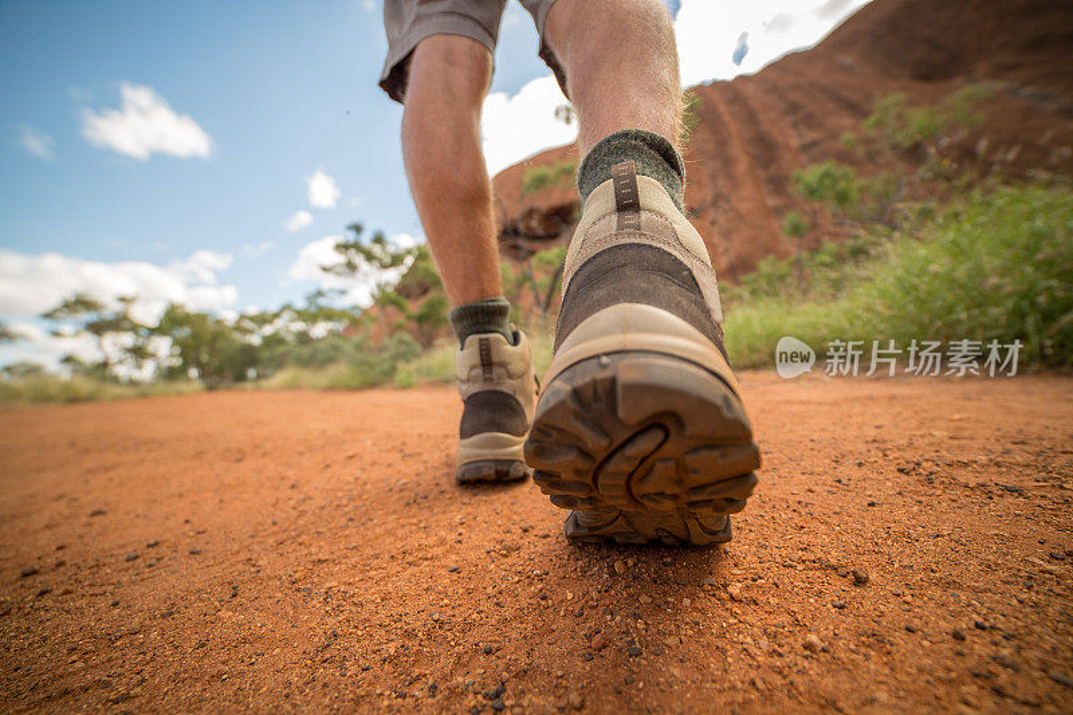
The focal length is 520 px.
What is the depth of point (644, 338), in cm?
26.4
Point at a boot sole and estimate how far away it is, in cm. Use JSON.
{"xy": [643, 450], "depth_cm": 25.3}
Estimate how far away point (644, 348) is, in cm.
26.0
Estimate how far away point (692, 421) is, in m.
0.25
